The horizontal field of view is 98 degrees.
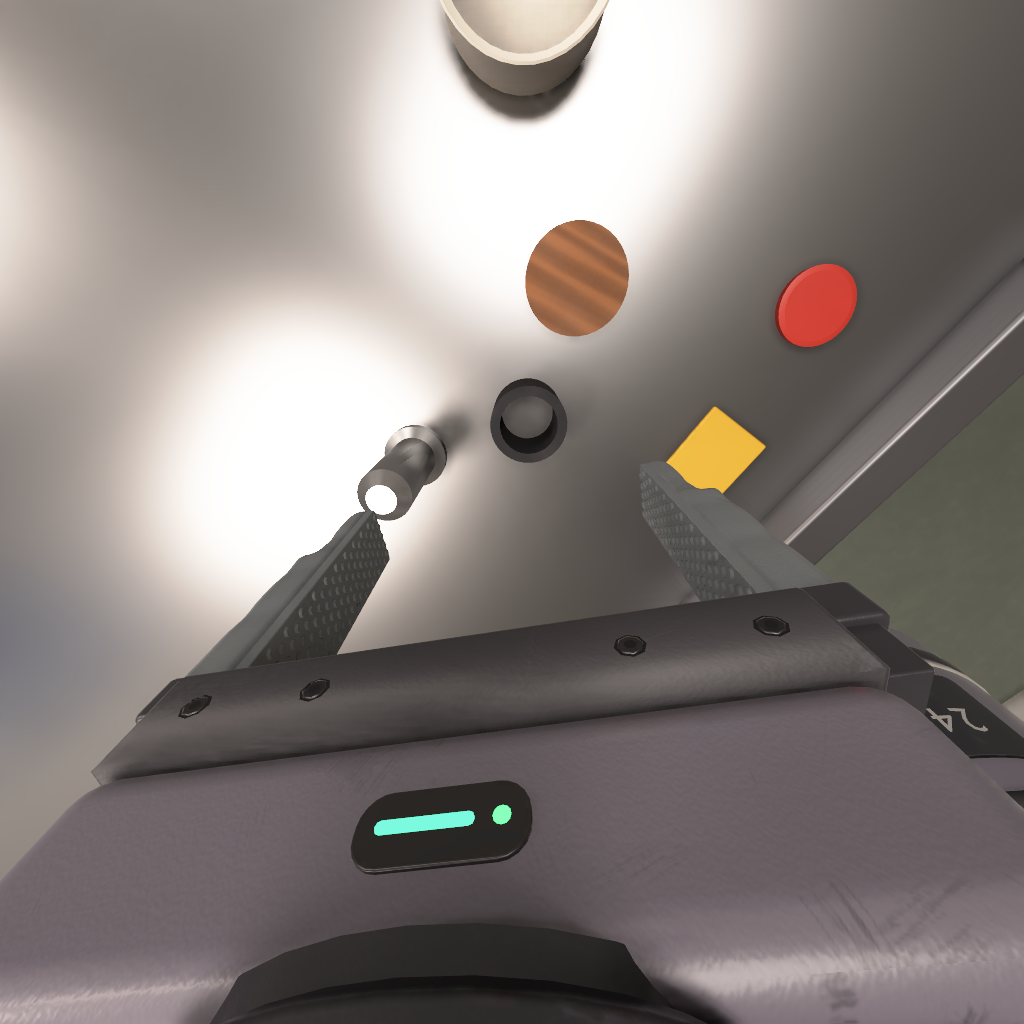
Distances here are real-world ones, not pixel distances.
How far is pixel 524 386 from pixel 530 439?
0.066 metres

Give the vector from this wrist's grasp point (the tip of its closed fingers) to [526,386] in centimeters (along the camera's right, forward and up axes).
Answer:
(1.1, 12.2, 8.9)

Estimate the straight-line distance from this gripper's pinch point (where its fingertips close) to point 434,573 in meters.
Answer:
0.257

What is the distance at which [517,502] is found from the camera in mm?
395

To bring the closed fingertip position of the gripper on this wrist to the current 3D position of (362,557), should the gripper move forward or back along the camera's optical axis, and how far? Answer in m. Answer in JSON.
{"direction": "back", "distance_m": 0.019}

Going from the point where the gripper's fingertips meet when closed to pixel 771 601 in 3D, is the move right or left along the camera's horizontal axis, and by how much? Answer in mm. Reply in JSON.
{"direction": "right", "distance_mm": 43}

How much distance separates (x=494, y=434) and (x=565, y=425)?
5.2cm

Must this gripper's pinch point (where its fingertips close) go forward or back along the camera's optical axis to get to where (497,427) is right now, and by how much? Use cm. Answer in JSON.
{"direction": "forward", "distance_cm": 13.3}

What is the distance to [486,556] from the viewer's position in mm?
417

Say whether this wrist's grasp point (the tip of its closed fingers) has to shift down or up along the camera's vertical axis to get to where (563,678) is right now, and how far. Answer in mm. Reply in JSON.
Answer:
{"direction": "down", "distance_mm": 23}

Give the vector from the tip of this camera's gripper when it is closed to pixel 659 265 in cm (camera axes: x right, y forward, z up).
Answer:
(10.9, 13.6, 18.1)

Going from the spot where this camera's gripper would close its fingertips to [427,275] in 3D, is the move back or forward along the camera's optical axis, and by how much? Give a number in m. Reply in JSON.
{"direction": "forward", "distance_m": 0.140}

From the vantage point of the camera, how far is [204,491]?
394 millimetres

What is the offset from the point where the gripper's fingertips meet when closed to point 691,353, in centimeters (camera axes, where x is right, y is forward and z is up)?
(14.2, 15.9, 12.5)

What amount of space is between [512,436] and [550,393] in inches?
2.44

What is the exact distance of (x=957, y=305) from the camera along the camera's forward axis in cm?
32.9

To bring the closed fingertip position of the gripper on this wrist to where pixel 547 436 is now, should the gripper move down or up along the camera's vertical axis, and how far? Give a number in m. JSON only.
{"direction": "up", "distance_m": 0.060}

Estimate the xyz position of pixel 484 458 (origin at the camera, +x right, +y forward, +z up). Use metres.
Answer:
(-0.024, 0.379, 0.046)

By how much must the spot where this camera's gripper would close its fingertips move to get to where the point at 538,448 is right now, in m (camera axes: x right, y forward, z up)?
(0.021, 0.148, 0.049)

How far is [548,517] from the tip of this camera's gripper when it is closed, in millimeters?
217
